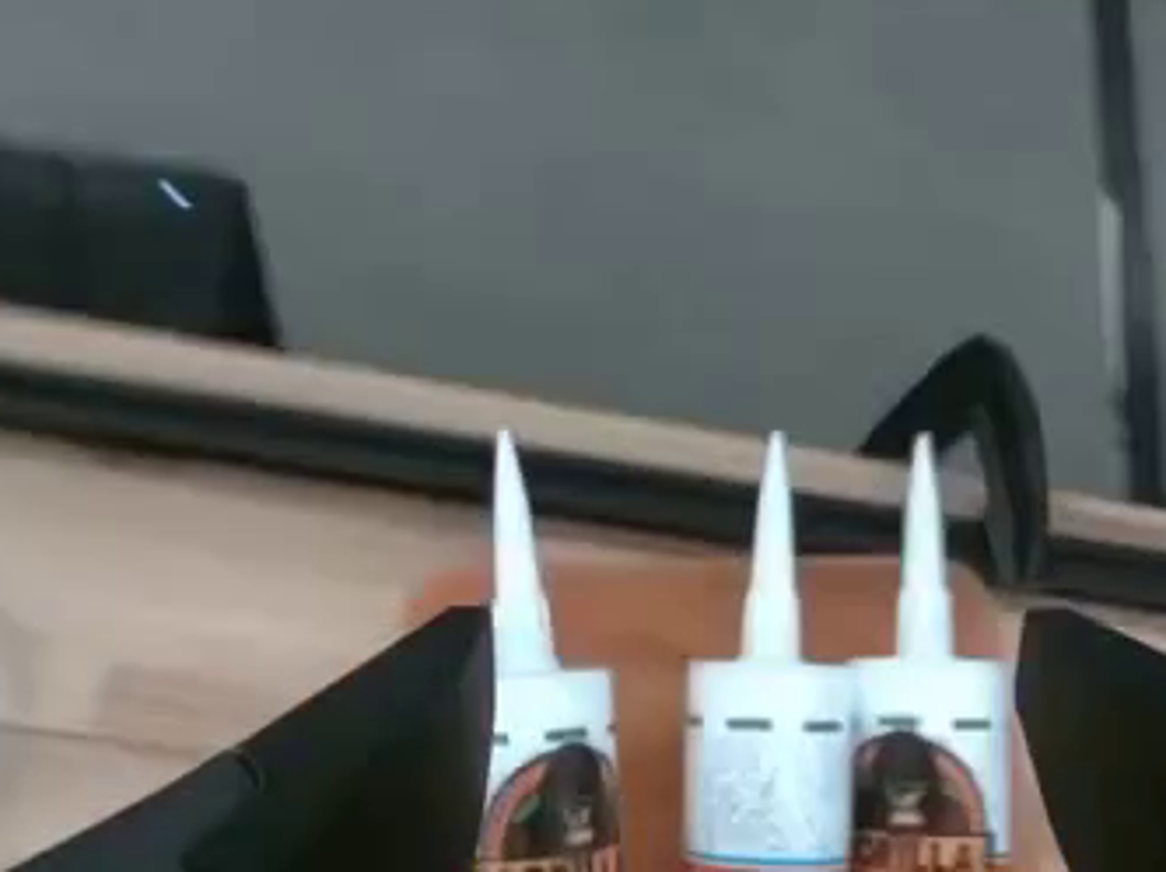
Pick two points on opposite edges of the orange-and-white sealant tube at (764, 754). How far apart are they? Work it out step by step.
Real size ~ 4.5 cm
Edges: (686, 754), (847, 756)
Apparent size = sqrt((847 - 686)**2 + (756 - 754)**2) = 161 px
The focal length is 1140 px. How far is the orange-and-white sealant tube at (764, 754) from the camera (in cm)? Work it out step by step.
Depth = focal length * real size / apparent size = 1140 * 4.5 / 161 = 31.9 cm
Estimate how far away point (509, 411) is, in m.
0.426
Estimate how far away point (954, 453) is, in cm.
46.2
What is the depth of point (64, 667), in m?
0.371
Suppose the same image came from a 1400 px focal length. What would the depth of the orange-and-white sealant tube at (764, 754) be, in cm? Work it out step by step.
Depth = focal length * real size / apparent size = 1400 * 4.5 / 161 = 39.1 cm
